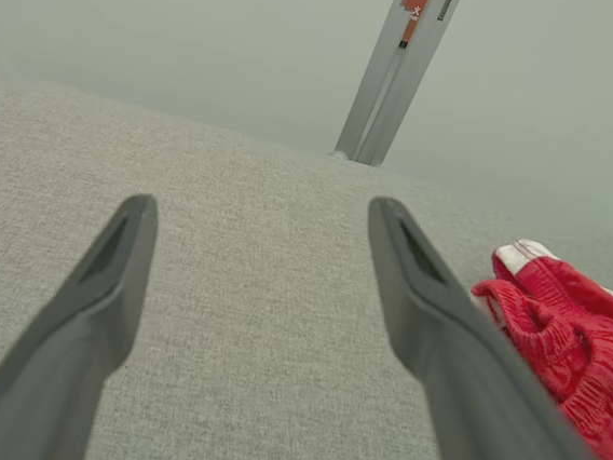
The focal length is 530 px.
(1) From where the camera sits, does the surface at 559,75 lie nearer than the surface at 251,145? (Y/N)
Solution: N
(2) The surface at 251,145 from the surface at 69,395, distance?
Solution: About 398 millimetres.
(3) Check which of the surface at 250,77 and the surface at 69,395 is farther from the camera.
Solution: Farther: the surface at 250,77
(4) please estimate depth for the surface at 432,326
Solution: It's roughly 82 millimetres from the lens.
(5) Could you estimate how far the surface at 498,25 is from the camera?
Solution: Its depth is about 720 millimetres.
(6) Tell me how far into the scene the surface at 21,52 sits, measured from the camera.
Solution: It's roughly 687 millimetres from the lens.
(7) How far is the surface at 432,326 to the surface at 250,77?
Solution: About 704 millimetres.
